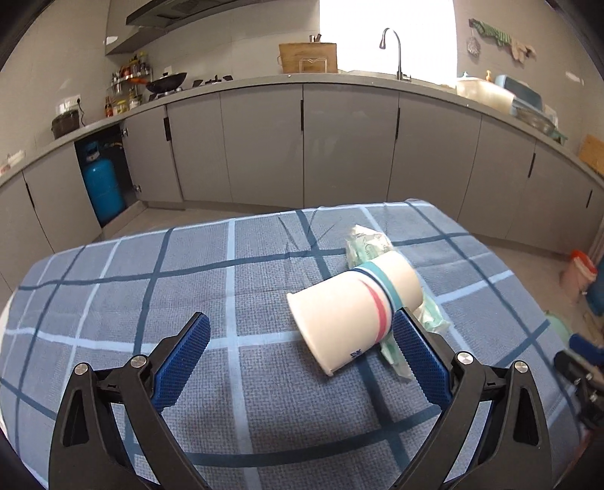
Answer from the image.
What depth does the camera see point (455, 288) at? Measure in cm. Return JSON. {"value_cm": 23.3}
Which sits further from the lens, point (304, 123) or point (161, 372)? Return JSON. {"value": "point (304, 123)"}
Depth of point (298, 178) from the viewer? Measure in cm. Return JSON. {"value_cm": 115.5}
